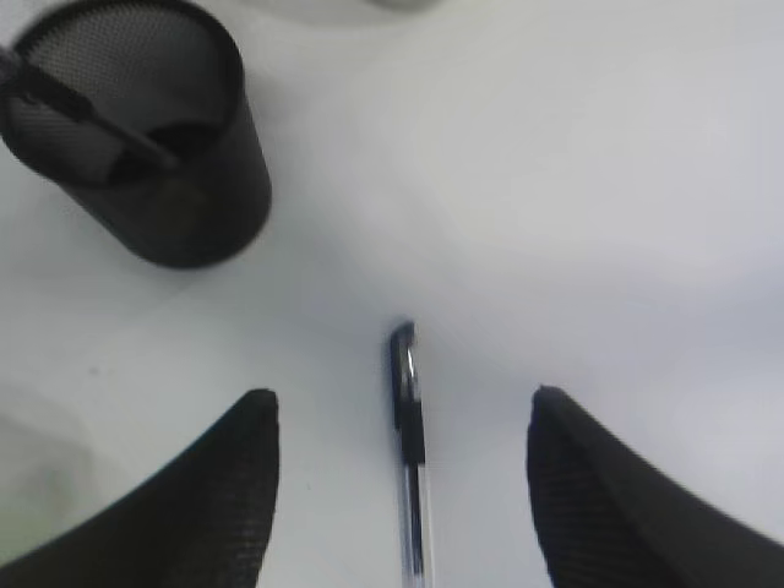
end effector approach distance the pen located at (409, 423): 132 mm
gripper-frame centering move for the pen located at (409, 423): right 5 mm, down 89 mm
